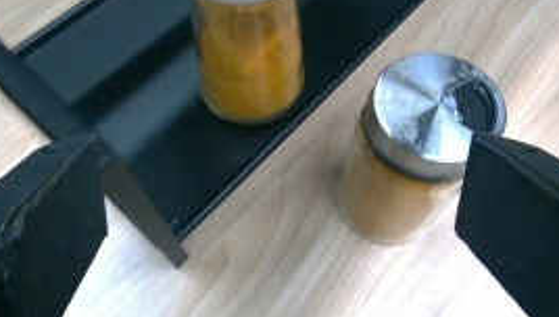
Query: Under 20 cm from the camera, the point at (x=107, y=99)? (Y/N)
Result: N
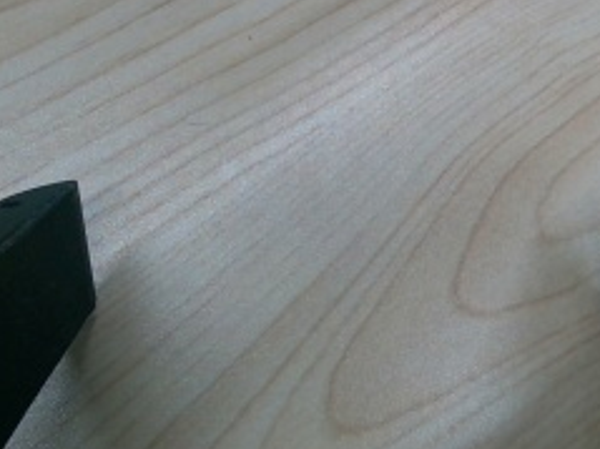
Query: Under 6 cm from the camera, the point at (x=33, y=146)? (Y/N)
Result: N
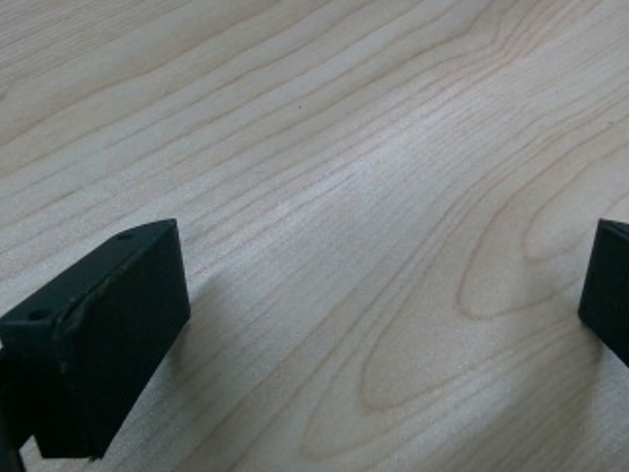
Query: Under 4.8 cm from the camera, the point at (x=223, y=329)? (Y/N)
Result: N
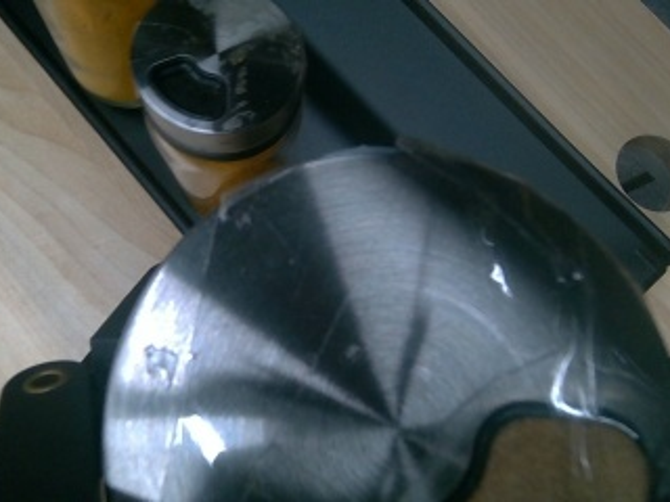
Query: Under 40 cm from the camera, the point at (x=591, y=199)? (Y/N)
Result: Y
